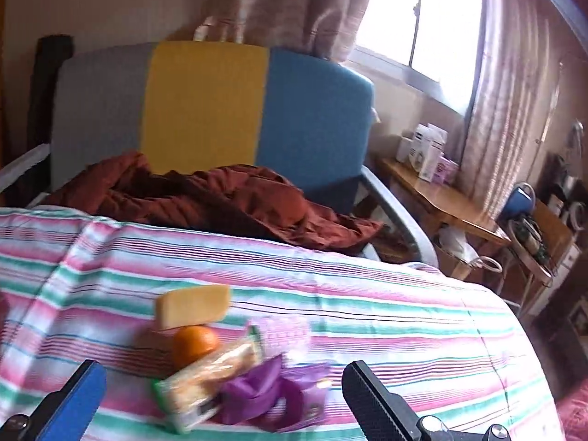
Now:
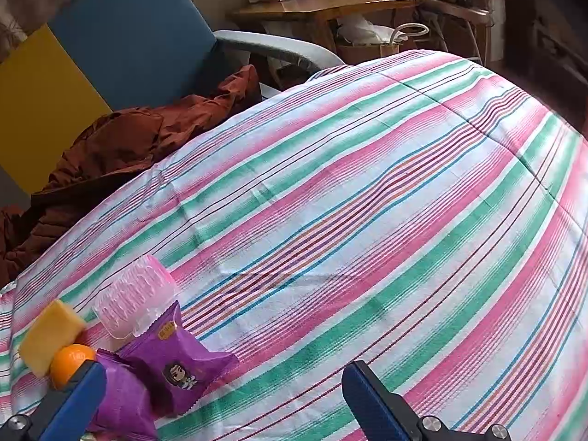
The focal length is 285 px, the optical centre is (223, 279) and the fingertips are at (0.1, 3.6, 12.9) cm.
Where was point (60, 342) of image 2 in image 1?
[203, 319]
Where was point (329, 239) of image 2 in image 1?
[396, 378]
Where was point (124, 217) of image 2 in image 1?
[269, 269]
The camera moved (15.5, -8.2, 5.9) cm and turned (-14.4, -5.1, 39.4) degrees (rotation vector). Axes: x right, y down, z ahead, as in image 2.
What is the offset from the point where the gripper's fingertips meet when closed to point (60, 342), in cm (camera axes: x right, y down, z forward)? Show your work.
In image 1: (203, 319)
Lens distortion: too large to triangulate
Depth by eye ≈ 20.8 cm
Right of the camera ≈ -13.8 cm
Down from the camera ≈ 5.3 cm
Offset = (right, down, depth) - fingertips = (-13.8, 5.3, 20.8) - (0.1, 3.6, 12.9) = (-13.9, 1.7, 7.9) cm
Between the fingers? no
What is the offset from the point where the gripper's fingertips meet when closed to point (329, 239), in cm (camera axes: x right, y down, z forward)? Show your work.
In image 1: (396, 378)
Lens distortion: too large to triangulate
Depth by eye ≈ 20.1 cm
Right of the camera ≈ 7.9 cm
Down from the camera ≈ -2.9 cm
Offset = (right, down, depth) - fingertips = (7.9, -2.9, 20.1) - (0.1, 3.6, 12.9) = (7.8, -6.5, 7.2) cm
Between the fingers? no
